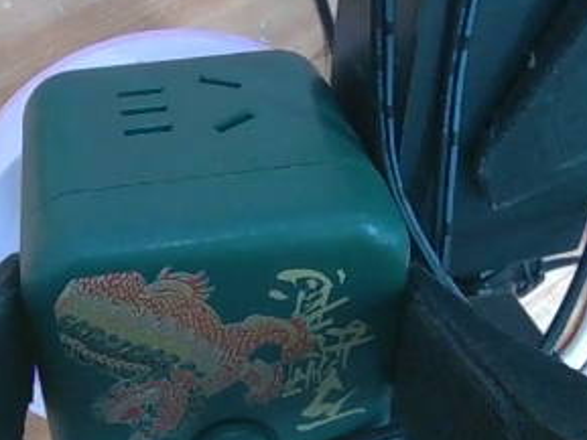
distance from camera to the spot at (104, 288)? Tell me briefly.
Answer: Depth: 4.8 inches.
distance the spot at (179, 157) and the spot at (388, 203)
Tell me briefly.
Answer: Roughly 1.3 inches.
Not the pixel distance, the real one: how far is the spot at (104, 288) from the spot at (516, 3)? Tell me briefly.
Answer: Best guess: 2.9 inches.
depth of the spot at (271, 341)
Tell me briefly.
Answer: The spot at (271, 341) sits about 5.2 inches away.
